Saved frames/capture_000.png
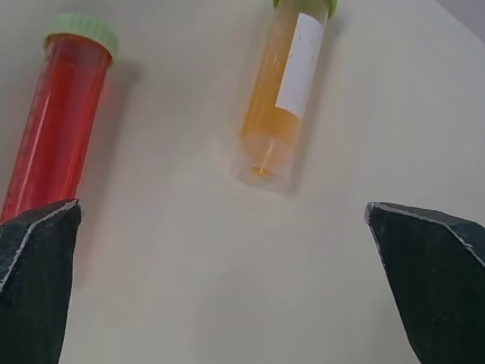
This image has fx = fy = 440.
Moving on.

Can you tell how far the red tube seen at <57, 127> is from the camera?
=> The camera is 0.186 m from the red tube seen at <57, 127>.
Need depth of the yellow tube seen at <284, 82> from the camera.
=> I'd say 0.231 m.
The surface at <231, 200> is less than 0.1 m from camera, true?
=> nope
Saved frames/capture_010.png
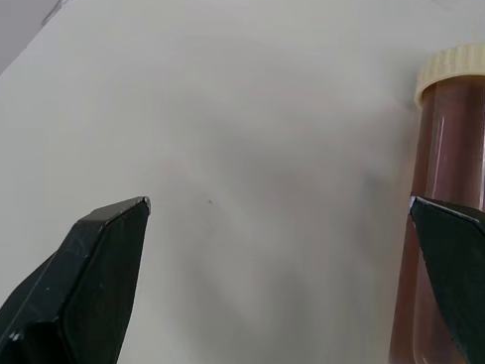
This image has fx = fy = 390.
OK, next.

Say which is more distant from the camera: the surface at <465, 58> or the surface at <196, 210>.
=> The surface at <196, 210>, I'd say.
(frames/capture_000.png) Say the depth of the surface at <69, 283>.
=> I'd say 0.089 m.
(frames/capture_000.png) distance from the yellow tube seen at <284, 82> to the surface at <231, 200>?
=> About 0.067 m.
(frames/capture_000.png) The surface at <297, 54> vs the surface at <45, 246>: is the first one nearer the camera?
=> nope
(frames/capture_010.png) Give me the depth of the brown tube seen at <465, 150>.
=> That's 0.126 m.
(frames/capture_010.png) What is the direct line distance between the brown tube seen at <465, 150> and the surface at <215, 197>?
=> Somewhere around 0.093 m.
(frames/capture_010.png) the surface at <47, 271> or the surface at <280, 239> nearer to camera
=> Should be the surface at <47, 271>.
